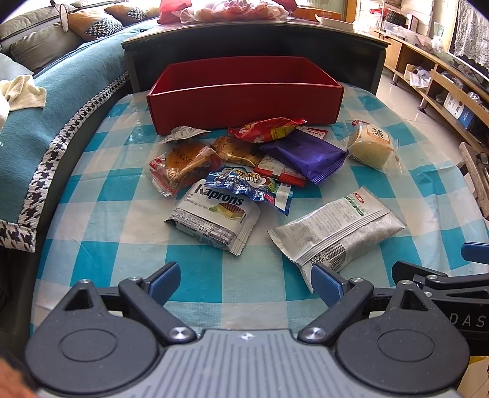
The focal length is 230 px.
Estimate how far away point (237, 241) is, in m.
0.208
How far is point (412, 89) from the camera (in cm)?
112.6
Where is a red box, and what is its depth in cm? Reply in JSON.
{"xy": [214, 93], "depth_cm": 27.6}
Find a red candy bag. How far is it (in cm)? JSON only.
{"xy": [260, 132], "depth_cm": 26.5}
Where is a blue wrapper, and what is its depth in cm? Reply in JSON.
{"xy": [238, 180], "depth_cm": 22.5}
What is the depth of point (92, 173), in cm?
27.4
